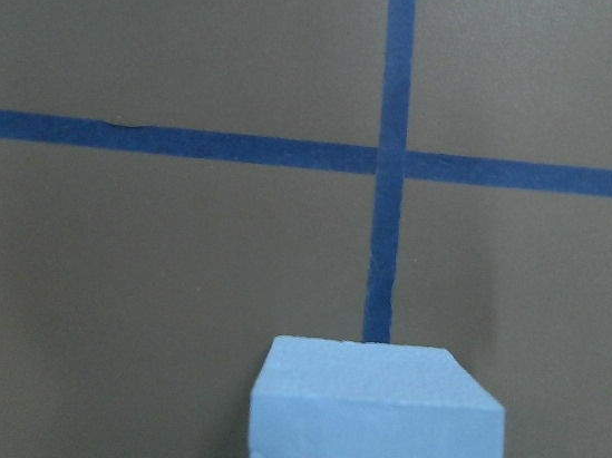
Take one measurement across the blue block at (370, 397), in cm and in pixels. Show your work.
Actual size ≈ 6.0 cm
Opposite edges: (251, 397), (491, 397)
Apparent size = 491 - 251 = 240 px
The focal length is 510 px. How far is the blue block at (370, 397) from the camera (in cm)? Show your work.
Depth = focal length * actual size / apparent size = 510 * 6.0 / 240 = 12.8 cm
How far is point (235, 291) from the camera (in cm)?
18.0
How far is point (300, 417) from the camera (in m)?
0.12
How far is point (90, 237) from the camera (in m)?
0.18
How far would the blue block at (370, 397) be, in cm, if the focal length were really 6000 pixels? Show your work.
Depth = focal length * actual size / apparent size = 6000 * 6.0 / 240 = 150.0 cm
